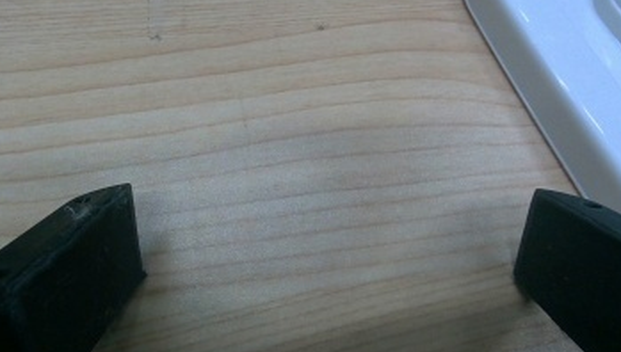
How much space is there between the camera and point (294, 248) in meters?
0.098

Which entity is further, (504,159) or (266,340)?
(504,159)

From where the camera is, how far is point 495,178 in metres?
0.109

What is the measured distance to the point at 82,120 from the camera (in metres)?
0.112

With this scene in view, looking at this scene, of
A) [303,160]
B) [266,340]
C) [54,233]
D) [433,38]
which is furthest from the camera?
[433,38]

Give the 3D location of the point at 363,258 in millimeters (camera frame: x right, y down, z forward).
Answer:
(13, 21, 97)

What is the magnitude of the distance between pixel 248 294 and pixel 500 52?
0.108 meters

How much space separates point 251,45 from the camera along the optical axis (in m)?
0.127

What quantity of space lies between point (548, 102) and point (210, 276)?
0.345ft

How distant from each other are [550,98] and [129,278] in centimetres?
11.9

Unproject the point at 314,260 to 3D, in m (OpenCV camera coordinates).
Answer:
(0.001, 0.021, 0.097)

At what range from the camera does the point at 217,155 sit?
0.108 metres

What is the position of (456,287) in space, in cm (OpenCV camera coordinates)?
(3.6, 2.7, 9.5)

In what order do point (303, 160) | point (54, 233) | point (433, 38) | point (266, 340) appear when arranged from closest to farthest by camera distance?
point (54, 233), point (266, 340), point (303, 160), point (433, 38)

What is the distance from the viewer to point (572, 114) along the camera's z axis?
10.8cm

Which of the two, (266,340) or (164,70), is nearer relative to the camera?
(266,340)

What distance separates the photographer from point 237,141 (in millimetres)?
111

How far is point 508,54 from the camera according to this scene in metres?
0.125

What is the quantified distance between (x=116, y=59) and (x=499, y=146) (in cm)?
12.1

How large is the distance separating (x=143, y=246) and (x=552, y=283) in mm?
93

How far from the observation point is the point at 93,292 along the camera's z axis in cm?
6.5

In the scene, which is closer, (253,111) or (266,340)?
(266,340)

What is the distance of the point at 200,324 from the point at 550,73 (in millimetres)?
116
